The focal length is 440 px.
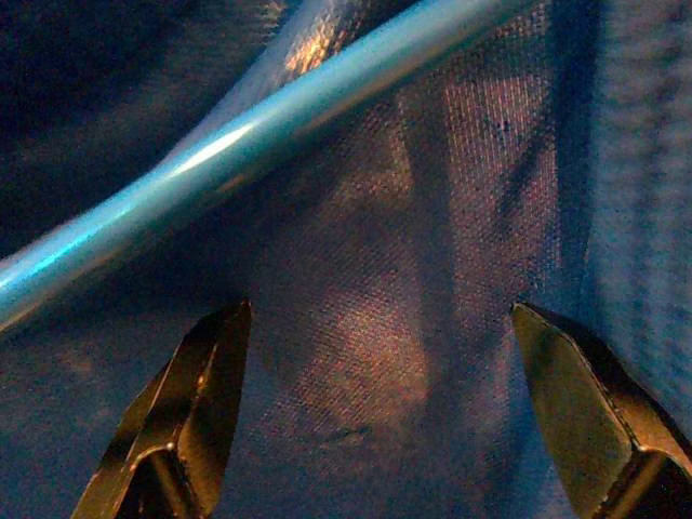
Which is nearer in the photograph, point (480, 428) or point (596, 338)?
point (596, 338)

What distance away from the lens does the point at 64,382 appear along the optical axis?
91 mm

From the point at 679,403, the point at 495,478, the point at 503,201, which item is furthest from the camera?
the point at 495,478

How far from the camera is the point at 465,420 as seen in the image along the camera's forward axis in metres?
0.13

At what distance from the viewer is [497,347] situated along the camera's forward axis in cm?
11.8

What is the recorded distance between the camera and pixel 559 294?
0.358 ft

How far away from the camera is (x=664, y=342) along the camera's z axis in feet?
0.24

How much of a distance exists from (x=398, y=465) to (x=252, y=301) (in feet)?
0.27

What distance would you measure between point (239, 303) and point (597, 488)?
0.07 metres

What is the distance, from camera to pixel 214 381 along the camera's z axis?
3.04 inches

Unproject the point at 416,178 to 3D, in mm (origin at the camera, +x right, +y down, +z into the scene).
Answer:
(16, -16, 94)

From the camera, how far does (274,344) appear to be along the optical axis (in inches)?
4.12

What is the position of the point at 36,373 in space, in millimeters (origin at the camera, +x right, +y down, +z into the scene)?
(-68, 27, 94)

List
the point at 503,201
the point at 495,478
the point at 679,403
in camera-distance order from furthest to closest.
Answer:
the point at 495,478, the point at 503,201, the point at 679,403

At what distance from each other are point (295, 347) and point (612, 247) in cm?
7.4

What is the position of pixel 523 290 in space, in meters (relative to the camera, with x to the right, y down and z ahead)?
(0.046, 0.010, 0.110)

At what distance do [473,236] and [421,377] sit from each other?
0.04m

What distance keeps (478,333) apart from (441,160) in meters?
0.05

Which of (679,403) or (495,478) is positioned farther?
(495,478)

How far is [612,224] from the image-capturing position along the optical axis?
90 mm

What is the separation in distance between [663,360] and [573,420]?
0.02 m

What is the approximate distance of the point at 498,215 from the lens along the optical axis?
101mm

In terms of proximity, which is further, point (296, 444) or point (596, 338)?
point (296, 444)
